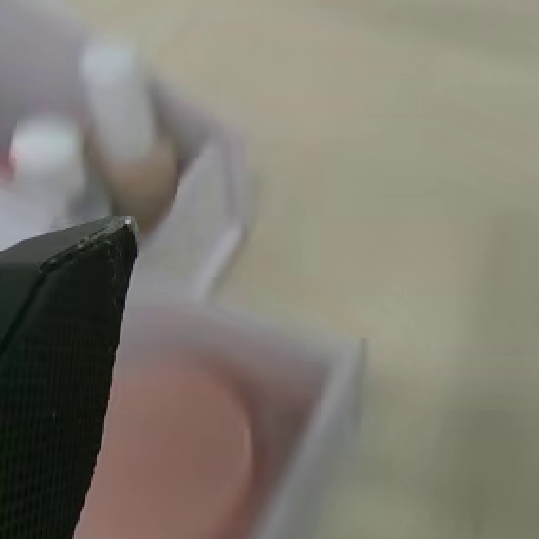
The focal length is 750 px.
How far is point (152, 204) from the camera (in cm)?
32.7
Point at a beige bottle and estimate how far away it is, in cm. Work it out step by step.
Pixel: (137, 158)
Endpoints: (95, 148), (154, 125)
Span in the image = sqrt((154 - 95)**2 + (148 - 125)**2) = 63 px
True span ~ 2.6 cm
Distance from the camera = focal length * true span / span in the image = 750 * 2.6 / 63 = 31.0 cm
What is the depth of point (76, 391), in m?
0.079
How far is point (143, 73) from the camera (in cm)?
30.7
